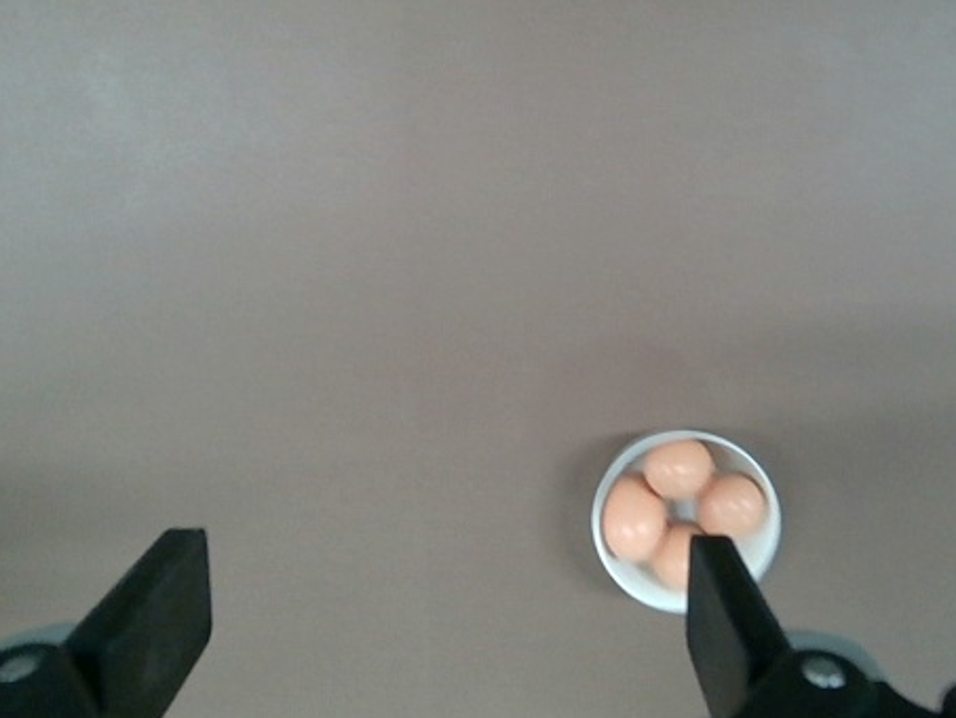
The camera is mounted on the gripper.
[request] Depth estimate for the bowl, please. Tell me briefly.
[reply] Depth: 53.3 centimetres.
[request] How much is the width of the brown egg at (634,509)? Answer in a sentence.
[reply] I'd say 4.3 centimetres.
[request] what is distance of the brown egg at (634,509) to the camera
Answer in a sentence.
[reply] It's about 52.5 centimetres away.
